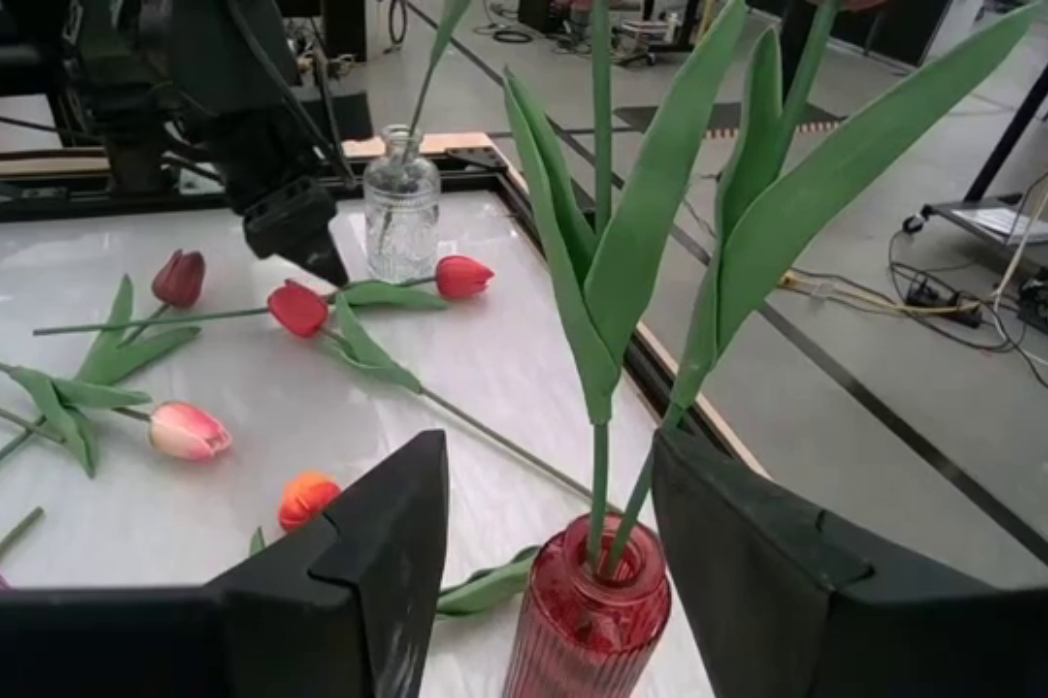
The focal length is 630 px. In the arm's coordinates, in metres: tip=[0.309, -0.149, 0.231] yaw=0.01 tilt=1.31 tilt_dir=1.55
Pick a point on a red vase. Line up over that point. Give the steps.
Red vase: pixel (585, 619)
Where the gripper would land: below the picture
Gap right in the picture ≈ 0.031 m
Gap up in the picture ≈ 0.038 m
Picture right, in the arm's axes = (cos(yaw), sin(yaw)) = (cos(0.01), sin(0.01)) = (1.000, 0.010)
Picture up, in the arm's axes = (-sin(yaw), cos(yaw)) = (-0.010, 1.000)
Move = gap right × picture right + gap up × picture up = 0.031 × (1.000, 0.010) + 0.038 × (-0.010, 1.000) = (0.031, 0.038) m
Target = tip + move = (0.309, -0.149) + (0.031, 0.038) = (0.340, -0.111) m
Distance to move = √(0.031² + 0.038²) = 0.049 m
Lined up before moving (within 0.02 m)? 0.049 ≥ 0.02, so no
